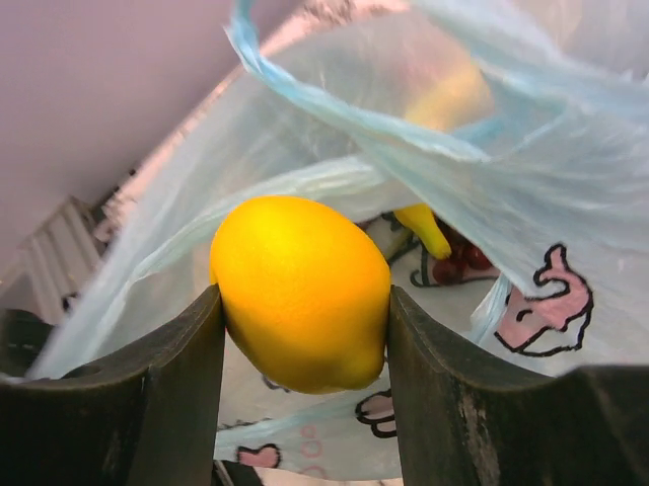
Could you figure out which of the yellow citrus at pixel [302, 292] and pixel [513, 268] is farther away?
pixel [513, 268]
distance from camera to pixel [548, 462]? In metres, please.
0.043
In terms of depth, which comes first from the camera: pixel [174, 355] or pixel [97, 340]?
pixel [174, 355]
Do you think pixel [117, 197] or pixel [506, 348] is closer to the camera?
pixel [506, 348]
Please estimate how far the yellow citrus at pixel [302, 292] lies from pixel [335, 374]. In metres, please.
0.027
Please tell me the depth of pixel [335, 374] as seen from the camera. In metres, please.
0.121
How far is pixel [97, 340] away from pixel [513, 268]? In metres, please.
0.180
